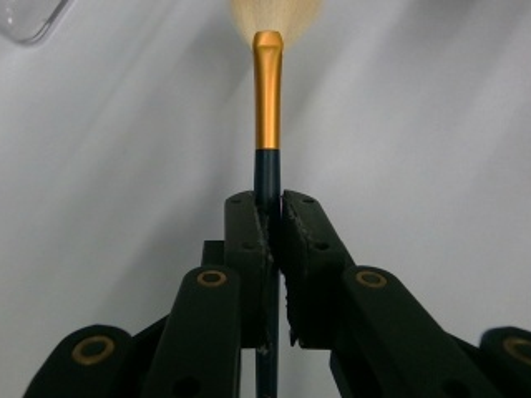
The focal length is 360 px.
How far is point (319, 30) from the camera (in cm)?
14.2
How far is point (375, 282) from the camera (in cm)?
6.8
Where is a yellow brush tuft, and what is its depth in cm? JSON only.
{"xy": [282, 20], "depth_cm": 9.4}
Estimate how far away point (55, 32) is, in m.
0.14
